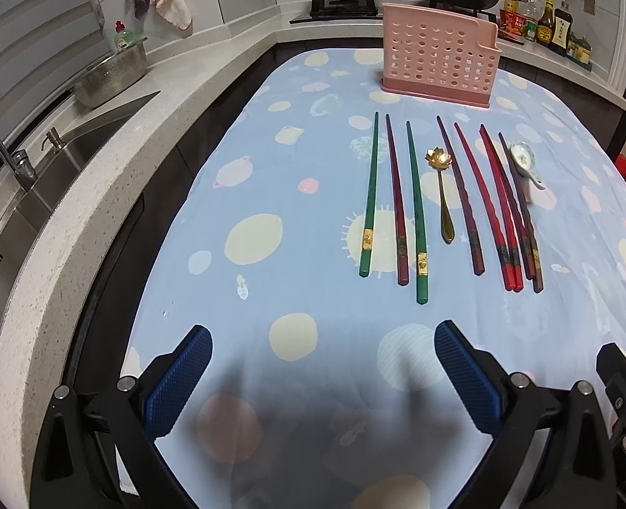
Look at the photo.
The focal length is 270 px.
Question: The spot at 167,297 or the spot at 489,365: which one is nearer the camera?
Answer: The spot at 489,365.

Question: what is distance of the spot at 255,429 to the camera
Answer: Approx. 14.3 cm.

Question: Can you tell how far the spot at 136,200 is from the camera?
Answer: Approx. 25.0 cm.

Question: Tell me whether the spot at 470,130 is closer to the camera than the spot at 429,329. Reply YES or NO.
Answer: NO.

Question: distance from the spot at 470,130 to the spot at 489,365?
Answer: Approx. 33.0 cm.

Question: I'd like the distance from the camera to the spot at 184,175.
Answer: Approx. 35.5 cm.

Question: How far off is the spot at 184,175 from the spot at 136,200?
Answer: Approx. 11.9 cm.

